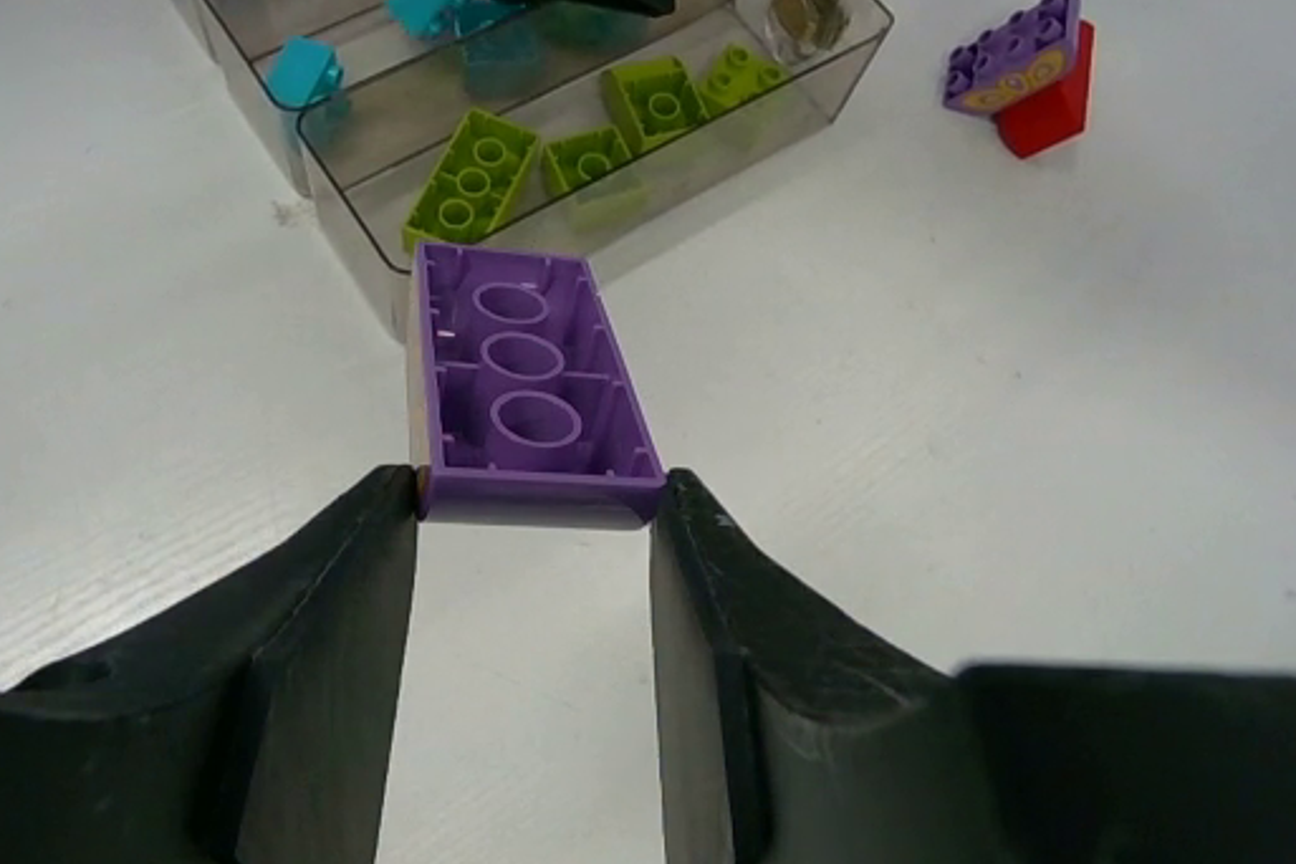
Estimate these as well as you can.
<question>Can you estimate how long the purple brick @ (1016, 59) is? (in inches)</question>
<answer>About 2.5 in.</answer>
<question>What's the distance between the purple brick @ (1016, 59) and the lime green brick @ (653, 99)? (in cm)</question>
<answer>Straight line: 15.9 cm.</answer>
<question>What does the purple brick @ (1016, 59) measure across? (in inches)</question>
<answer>That'd be about 1.3 in.</answer>
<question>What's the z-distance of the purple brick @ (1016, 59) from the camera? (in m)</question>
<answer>Close to 0.422 m.</answer>
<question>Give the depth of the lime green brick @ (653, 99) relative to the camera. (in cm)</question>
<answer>It's about 41.4 cm away.</answer>
